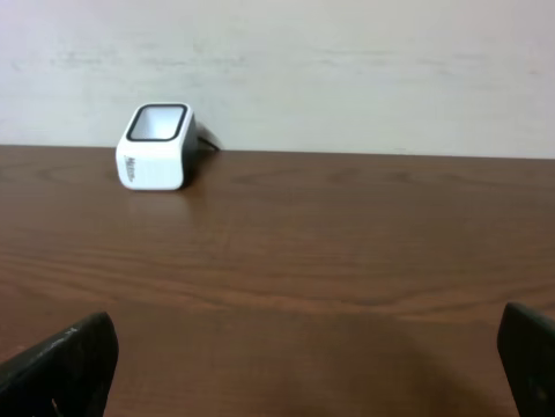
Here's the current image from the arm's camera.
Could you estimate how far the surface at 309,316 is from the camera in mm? 311 millimetres from the camera.
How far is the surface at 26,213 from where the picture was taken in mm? Around 476 millimetres.
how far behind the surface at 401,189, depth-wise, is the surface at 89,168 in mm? Close to 96 millimetres.
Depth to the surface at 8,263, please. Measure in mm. It's 394 millimetres away.
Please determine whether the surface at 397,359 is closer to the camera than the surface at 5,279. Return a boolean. True
